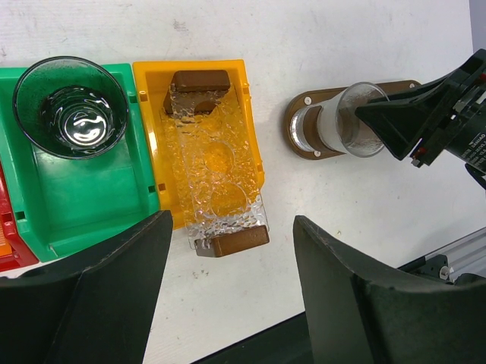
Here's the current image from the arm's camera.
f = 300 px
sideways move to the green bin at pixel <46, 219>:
20.2 centimetres left
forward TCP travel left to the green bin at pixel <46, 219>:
8.4 centimetres
